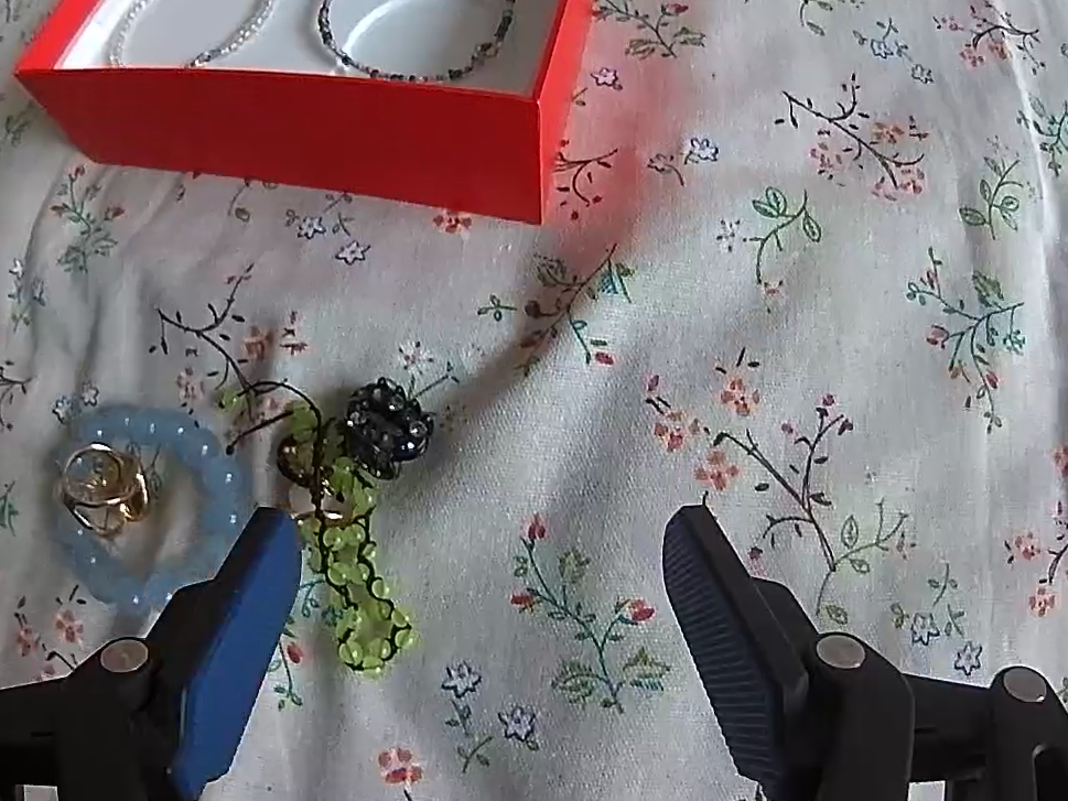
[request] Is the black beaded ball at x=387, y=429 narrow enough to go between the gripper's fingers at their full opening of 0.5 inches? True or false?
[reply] False.
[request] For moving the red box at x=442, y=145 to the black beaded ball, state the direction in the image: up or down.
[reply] down
